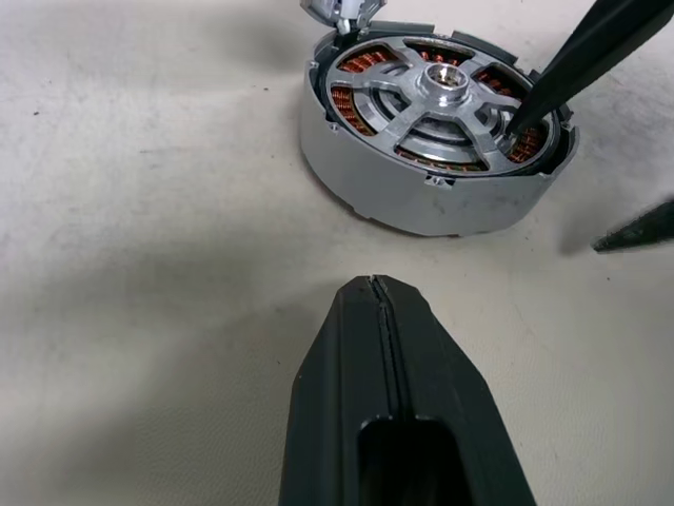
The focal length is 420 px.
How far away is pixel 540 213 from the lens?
0.152 m

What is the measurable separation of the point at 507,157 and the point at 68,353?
5.21 inches

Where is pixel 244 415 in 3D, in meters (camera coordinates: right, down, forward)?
(-0.021, 0.037, 0.095)

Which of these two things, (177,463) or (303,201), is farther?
(303,201)

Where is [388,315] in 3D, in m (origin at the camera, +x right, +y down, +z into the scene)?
(0.009, 0.011, 0.074)

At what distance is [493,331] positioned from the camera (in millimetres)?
119

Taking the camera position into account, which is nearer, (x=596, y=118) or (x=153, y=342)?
(x=153, y=342)

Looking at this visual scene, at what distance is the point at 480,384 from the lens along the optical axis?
6.4 cm

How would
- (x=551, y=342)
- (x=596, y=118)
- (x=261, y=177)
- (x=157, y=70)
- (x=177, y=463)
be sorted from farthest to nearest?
(x=596, y=118) → (x=157, y=70) → (x=261, y=177) → (x=551, y=342) → (x=177, y=463)

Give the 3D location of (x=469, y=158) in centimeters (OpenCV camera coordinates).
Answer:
(4.1, -3.0, 12.9)

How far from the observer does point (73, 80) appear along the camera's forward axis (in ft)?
0.508

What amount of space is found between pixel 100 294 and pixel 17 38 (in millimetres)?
130

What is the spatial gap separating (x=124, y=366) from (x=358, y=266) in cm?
6.7

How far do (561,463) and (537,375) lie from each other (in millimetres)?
22

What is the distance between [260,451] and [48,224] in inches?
3.43

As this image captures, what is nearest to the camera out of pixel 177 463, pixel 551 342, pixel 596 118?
pixel 177 463

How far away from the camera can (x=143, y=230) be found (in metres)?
0.120

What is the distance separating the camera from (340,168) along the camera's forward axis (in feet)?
0.425

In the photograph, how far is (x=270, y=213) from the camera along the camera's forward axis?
0.432ft

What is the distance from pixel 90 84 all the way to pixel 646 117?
253 millimetres

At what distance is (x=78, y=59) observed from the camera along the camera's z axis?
0.162 meters

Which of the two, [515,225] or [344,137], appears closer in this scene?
[344,137]

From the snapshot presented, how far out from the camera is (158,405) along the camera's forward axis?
94 mm
